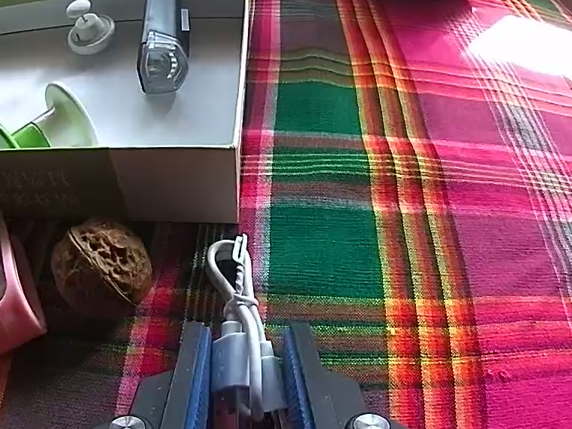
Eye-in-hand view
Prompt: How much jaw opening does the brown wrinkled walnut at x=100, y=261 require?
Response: About 2.9 centimetres across.

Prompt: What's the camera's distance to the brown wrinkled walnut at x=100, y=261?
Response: Looks like 12.2 centimetres.

